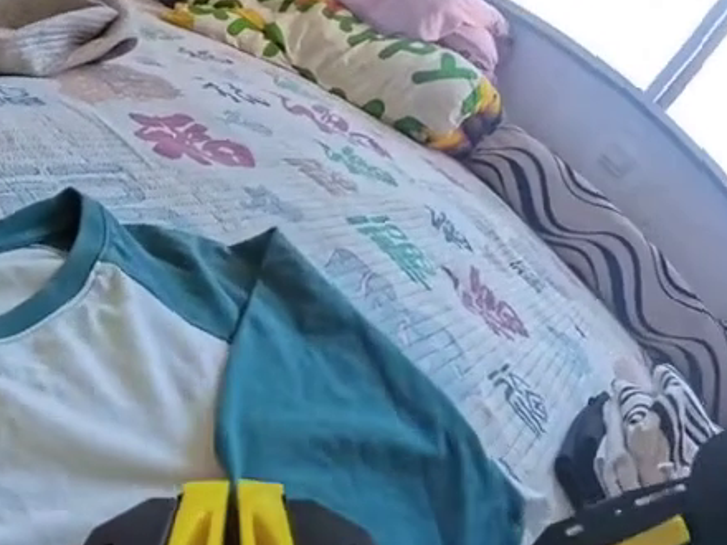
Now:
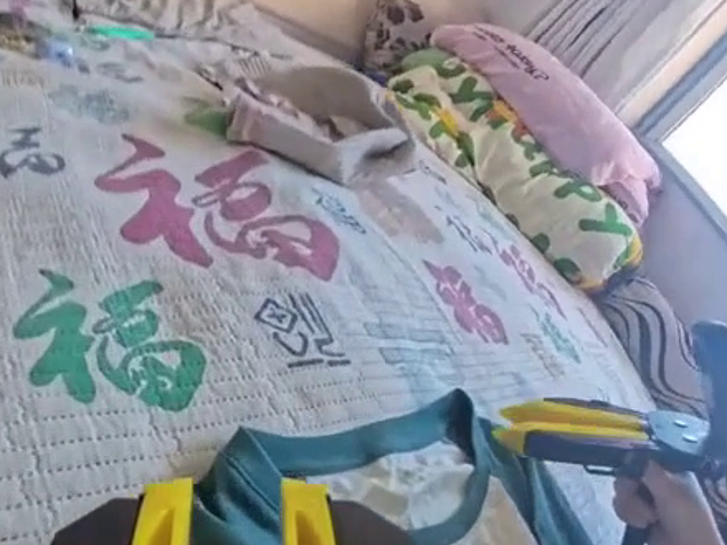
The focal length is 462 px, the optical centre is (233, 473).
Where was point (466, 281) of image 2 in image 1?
[202, 123]
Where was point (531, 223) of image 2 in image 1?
[359, 91]
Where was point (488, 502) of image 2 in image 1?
[89, 295]
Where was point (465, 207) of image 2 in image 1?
[252, 79]
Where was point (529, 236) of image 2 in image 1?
[357, 103]
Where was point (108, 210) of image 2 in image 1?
out of view
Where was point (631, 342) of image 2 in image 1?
[507, 188]
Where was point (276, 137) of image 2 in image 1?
out of view
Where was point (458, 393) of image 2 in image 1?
[65, 194]
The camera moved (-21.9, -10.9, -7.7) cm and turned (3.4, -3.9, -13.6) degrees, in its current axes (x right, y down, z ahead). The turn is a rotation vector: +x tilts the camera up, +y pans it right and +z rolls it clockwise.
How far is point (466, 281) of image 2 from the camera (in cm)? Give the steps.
Match in image 1: (202, 123)
Lens distortion: too large to triangulate
Depth ≈ 52.7 cm
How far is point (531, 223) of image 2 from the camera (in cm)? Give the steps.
Match in image 1: (359, 91)
Lens distortion: too large to triangulate
Depth ≈ 97.6 cm
